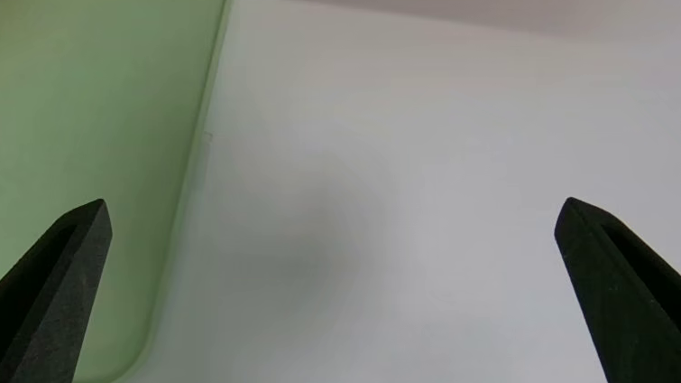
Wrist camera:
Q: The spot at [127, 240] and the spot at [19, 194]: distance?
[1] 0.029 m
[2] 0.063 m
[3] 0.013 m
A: 2
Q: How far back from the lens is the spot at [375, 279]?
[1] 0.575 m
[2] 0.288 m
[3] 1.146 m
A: 2
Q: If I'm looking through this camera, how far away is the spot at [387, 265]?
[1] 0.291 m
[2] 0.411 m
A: 1
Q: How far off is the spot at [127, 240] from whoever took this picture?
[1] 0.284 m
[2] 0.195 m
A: 1
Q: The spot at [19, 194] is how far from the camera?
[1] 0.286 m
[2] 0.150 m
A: 1
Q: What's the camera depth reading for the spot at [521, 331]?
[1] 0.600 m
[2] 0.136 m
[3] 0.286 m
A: 3
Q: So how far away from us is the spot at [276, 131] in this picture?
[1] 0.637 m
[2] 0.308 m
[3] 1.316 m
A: 2
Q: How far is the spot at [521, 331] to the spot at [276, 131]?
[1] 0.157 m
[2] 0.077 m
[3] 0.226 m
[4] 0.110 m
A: 1
